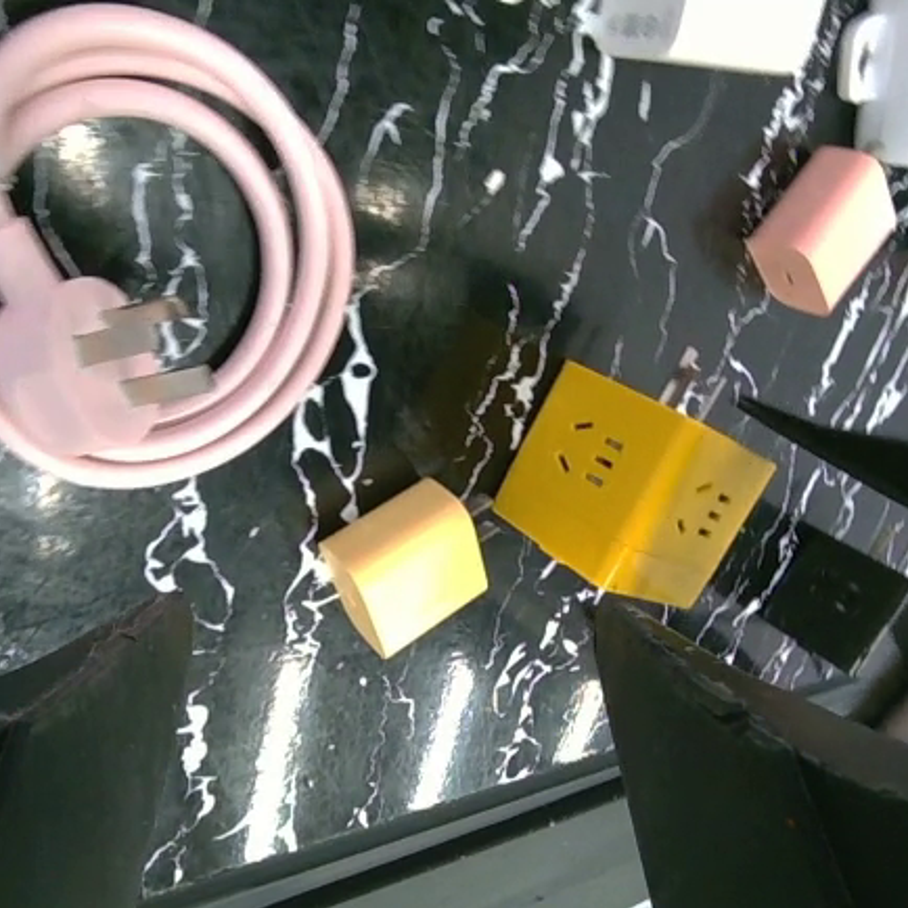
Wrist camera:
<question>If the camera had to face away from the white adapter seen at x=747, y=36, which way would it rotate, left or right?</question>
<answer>left</answer>
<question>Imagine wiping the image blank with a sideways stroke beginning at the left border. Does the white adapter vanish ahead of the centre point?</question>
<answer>no</answer>
